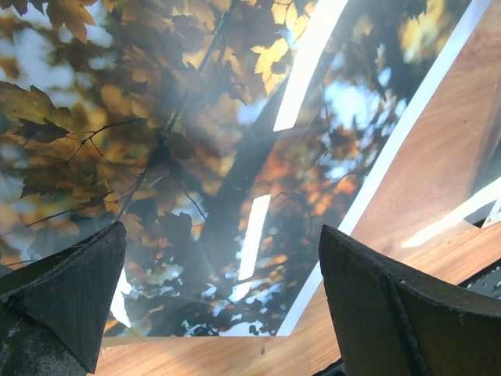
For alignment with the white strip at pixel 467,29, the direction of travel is right.
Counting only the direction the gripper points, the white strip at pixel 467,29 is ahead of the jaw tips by 139mm.
